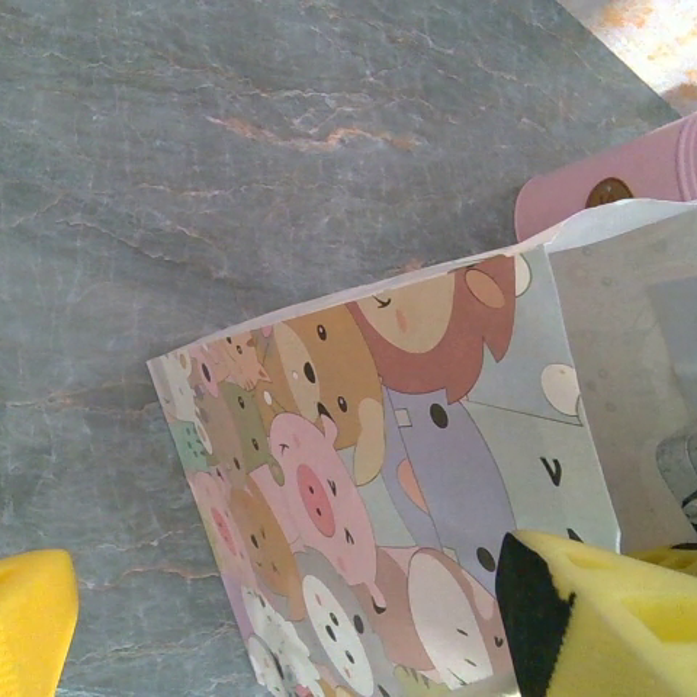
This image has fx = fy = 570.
<question>Estimate how far the pink cup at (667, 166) sits to the left or right of the gripper tips. A rough figure will do.</question>
<answer>The left-right offset of the pink cup with respect to the end effector is 26 centimetres right.</answer>
<question>What is the projected distance from the fingertips to the pink cup along the approach direction? A rough figure will do.</question>
<answer>Only counting the approach direction, the pink cup is forward of the fingertip plane by 34 centimetres.</answer>
